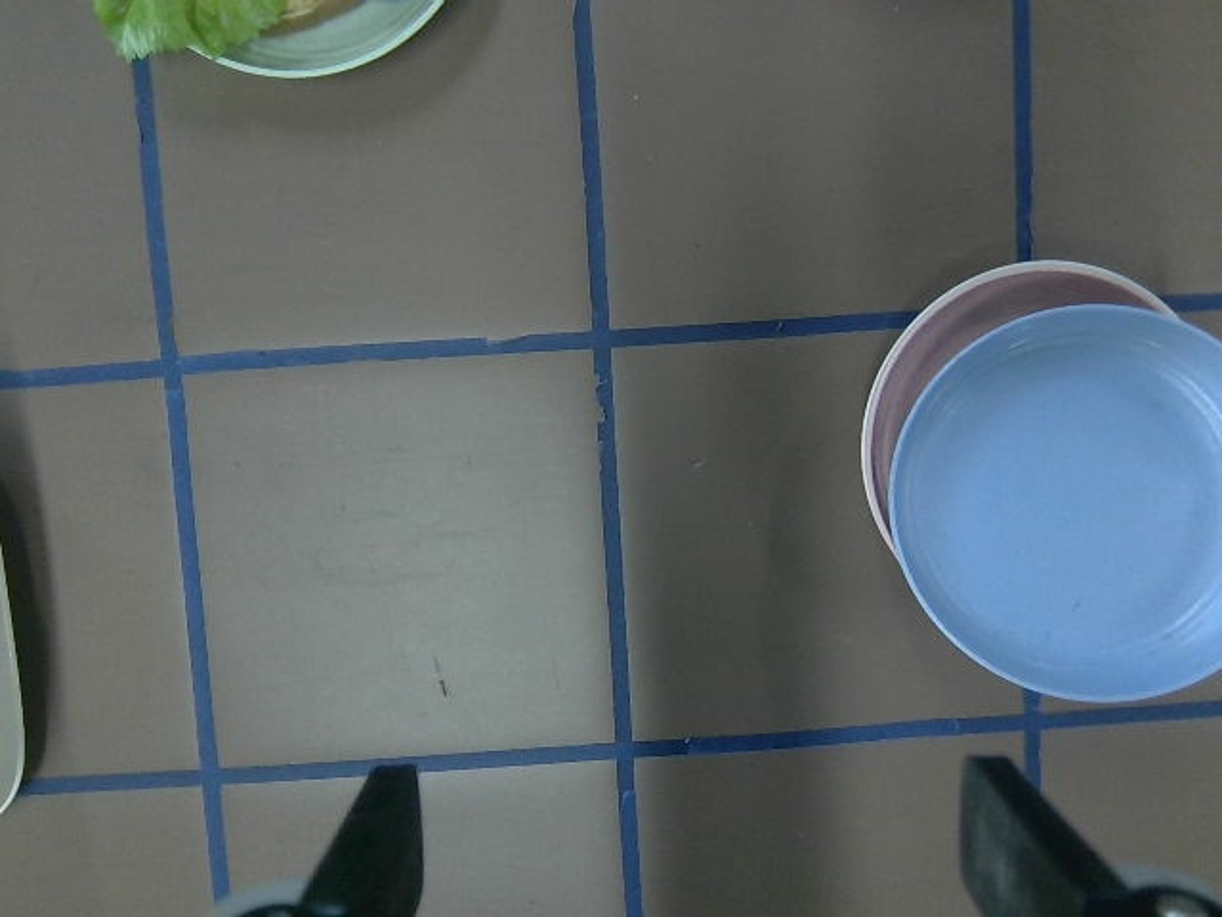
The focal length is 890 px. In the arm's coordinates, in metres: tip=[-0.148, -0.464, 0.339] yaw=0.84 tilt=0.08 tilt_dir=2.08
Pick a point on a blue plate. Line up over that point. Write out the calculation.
Blue plate: pixel (1058, 463)
Going straight down, the gripper lands at: (627, 539)
Gap right in the picture ≈ 0.249 m
Gap up in the picture ≈ 0.040 m
Picture right, in the arm's axes = (cos(yaw), sin(yaw)) = (cos(0.84), sin(0.84)) = (0.667, 0.745)
Picture up, in the arm's axes = (-sin(yaw), cos(yaw)) = (-0.745, 0.667)
Move = gap right * picture right + gap up * picture up = 0.249 * (0.667, 0.745) + 0.040 * (-0.745, 0.667) = (0.136, 0.212) m
Goal = tip + move = (-0.148, -0.464) + (0.136, 0.212) = (-0.012, -0.252) m
Length of the move = sqrt(0.136^2 + 0.212^2) = 0.252 m
Lined up before the move (within 0.02 m)? 0.252 >= 0.02, so no
